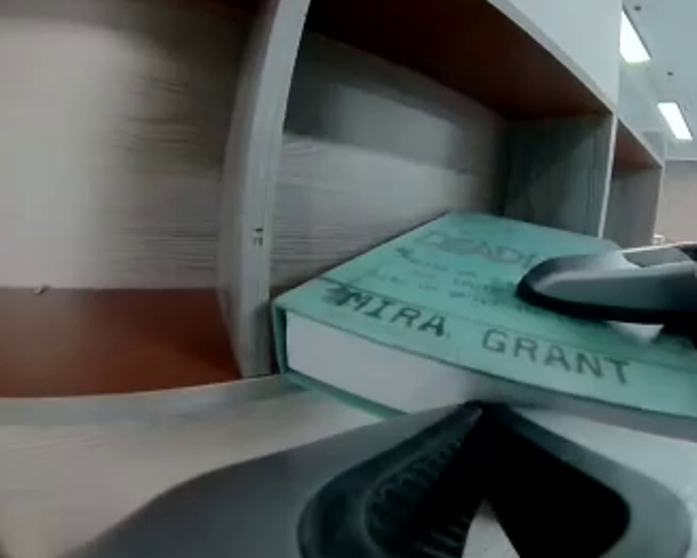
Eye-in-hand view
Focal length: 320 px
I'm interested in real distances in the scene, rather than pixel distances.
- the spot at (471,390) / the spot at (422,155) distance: 256 millimeters
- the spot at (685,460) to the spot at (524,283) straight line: 100 millimeters
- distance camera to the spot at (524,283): 132 millimeters
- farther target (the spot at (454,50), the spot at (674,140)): the spot at (674,140)
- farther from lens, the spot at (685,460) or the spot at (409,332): the spot at (409,332)
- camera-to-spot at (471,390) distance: 90 millimeters
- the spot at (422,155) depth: 292 millimeters
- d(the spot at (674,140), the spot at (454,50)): 5408 millimeters
